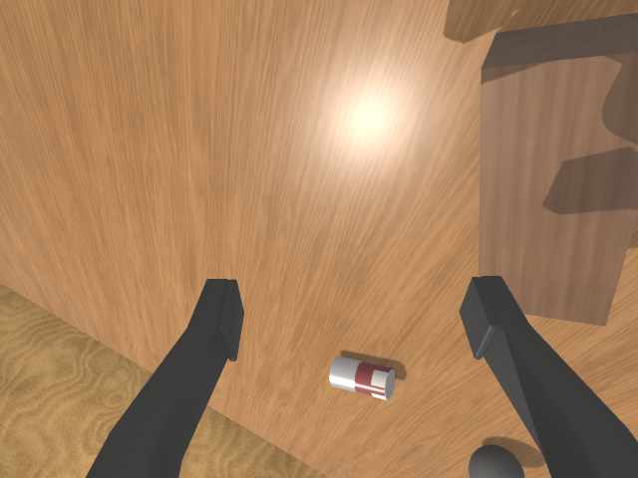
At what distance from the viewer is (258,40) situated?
7.99 inches

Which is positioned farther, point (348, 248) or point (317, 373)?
point (317, 373)

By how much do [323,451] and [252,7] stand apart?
50.7cm

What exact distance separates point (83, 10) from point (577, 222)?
286mm

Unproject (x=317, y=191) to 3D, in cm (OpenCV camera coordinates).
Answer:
(-0.1, -3.0, 24.9)

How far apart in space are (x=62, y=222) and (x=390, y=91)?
390mm

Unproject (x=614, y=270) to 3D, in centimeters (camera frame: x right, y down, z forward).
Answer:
(11.2, 1.2, 15.0)

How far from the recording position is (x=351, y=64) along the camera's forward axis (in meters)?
0.191

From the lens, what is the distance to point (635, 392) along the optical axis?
242 mm

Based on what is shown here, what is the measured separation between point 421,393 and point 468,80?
0.262m

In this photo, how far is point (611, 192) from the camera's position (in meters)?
0.134

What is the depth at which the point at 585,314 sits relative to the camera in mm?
167

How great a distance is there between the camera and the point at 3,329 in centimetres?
60.6

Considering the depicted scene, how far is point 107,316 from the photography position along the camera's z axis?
541 mm

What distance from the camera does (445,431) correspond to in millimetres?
361

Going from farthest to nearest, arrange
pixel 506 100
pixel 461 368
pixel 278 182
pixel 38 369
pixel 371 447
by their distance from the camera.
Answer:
pixel 38 369 → pixel 371 447 → pixel 461 368 → pixel 278 182 → pixel 506 100

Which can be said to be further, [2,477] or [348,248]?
[2,477]

